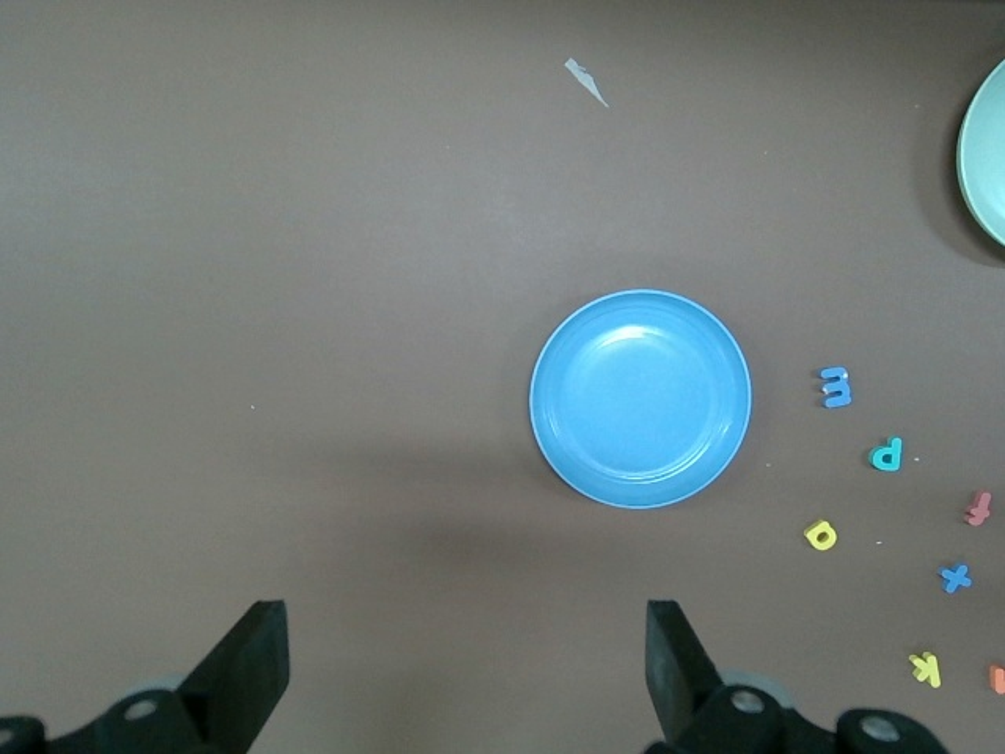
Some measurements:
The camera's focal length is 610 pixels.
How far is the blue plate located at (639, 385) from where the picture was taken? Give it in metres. Looks like 0.559 metres.
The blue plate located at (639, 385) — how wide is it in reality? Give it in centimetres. 19.6 centimetres
